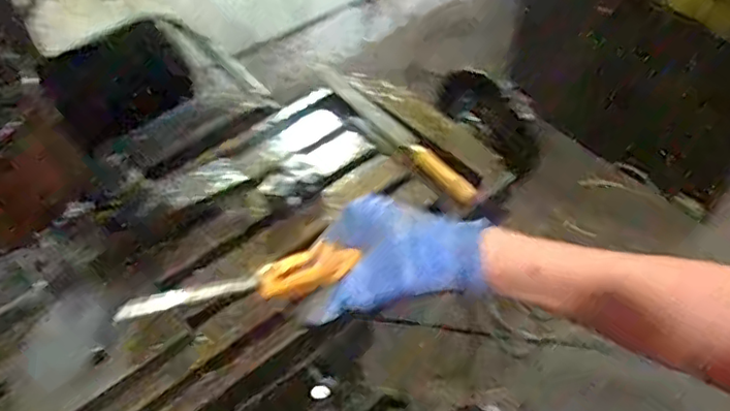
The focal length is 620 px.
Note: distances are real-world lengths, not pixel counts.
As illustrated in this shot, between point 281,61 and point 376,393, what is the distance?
4.933ft

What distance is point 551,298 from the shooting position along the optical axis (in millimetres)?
379

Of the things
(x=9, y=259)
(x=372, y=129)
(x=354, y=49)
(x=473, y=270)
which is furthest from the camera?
(x=354, y=49)

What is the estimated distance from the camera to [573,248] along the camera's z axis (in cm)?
39.3

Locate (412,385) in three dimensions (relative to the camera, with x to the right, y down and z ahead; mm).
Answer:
(53, 199, 673)

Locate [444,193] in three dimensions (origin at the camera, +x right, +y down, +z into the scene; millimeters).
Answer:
(76, -11, 594)

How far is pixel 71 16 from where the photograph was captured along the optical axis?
1599mm

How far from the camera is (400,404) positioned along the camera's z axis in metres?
0.67

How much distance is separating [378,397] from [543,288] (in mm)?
343

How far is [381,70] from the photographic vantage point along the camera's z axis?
7.855ft

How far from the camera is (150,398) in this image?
19.44 inches

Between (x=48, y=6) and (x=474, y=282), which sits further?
(x=48, y=6)

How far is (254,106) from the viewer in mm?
684

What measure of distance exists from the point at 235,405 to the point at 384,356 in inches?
6.51

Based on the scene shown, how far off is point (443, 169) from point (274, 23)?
1.45 m

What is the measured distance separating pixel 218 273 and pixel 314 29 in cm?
162.3

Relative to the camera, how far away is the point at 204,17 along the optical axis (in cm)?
180.6

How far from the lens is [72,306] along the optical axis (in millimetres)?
516

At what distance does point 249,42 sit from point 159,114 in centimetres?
130.4

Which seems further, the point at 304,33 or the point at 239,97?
the point at 304,33

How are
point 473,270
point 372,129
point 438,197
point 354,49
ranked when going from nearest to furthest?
point 473,270, point 438,197, point 372,129, point 354,49

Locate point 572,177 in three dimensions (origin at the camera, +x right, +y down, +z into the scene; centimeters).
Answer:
(27.2, -3.7, 80.8)

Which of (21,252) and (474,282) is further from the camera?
(21,252)
